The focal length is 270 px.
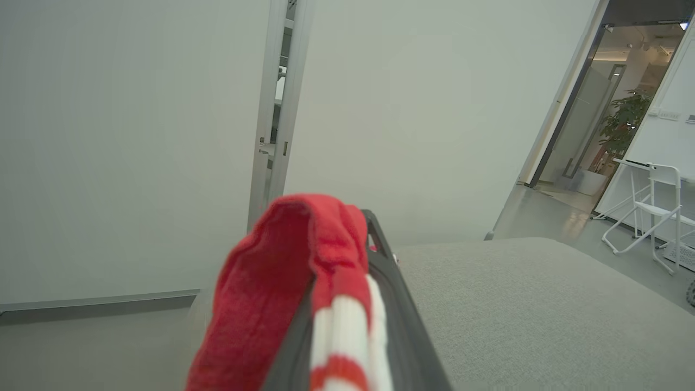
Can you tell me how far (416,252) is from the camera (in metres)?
0.573

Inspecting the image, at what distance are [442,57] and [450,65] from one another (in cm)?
4.0

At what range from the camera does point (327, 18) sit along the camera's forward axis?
0.574 meters

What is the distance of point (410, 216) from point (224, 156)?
24.42 inches

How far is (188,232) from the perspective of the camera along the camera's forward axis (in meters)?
0.648

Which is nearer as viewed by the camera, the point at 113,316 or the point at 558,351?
the point at 558,351

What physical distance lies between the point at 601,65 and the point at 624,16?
0.539 metres

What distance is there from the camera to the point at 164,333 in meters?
0.636

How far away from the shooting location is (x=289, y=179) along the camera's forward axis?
0.702 m

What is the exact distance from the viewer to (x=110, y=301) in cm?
66.7

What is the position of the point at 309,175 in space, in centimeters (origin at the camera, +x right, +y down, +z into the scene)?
(-9.9, -5.1, 72.0)

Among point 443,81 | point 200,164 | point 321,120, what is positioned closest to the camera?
point 200,164

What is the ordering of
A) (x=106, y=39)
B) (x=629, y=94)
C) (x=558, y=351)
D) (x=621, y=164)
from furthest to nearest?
(x=629, y=94) → (x=621, y=164) → (x=106, y=39) → (x=558, y=351)

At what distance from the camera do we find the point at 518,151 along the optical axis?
1.018m

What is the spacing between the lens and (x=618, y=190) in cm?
268.2

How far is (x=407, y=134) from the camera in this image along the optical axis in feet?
2.574

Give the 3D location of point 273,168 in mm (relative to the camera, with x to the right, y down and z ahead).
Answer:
(-186, -66, 677)

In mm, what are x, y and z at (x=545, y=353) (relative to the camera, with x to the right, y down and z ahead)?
(290, 231, 374)

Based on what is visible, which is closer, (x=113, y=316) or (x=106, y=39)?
(x=106, y=39)

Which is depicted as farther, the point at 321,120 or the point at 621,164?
the point at 621,164

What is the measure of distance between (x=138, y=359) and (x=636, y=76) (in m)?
5.207

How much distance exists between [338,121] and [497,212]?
0.833 metres

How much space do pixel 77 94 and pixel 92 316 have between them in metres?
0.526
